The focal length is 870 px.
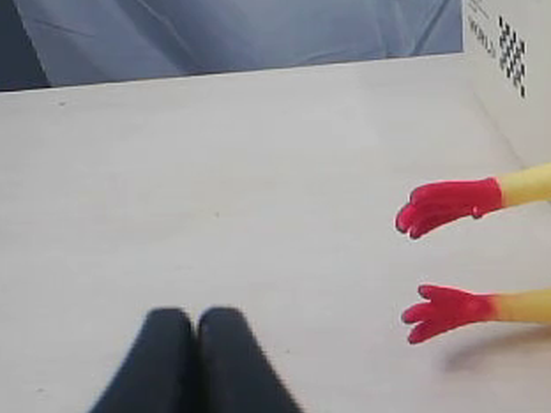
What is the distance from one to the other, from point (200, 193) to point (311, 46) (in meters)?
0.365

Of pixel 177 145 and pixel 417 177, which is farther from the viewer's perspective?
pixel 177 145

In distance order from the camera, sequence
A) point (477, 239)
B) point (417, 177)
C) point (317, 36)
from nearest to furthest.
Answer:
point (477, 239) < point (417, 177) < point (317, 36)

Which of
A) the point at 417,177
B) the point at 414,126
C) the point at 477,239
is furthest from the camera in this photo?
the point at 414,126

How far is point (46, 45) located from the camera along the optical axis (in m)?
0.962

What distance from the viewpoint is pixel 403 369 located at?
1.302ft

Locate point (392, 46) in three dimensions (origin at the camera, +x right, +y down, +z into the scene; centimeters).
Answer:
(11.3, -15.5, 84.9)

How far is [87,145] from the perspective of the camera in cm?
60.2

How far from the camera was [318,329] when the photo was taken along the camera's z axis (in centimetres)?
42.3

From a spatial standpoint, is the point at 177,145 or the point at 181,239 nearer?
the point at 181,239

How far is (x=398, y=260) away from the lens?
46.4cm

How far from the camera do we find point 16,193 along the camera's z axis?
21.85 inches

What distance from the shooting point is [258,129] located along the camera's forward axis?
1.973 ft

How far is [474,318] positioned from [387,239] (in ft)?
0.331

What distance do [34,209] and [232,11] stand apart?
0.388m

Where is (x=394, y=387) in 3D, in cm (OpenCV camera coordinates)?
(5.0, 7.7, 38.8)

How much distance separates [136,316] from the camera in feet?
1.442

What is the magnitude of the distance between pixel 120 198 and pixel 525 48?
0.250 metres

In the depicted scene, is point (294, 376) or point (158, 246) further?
point (158, 246)

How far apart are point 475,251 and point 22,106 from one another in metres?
0.379

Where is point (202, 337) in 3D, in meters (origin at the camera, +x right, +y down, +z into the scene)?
(-0.009, 0.016, 0.106)

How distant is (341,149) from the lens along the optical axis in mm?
570

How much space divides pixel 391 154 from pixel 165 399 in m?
0.478
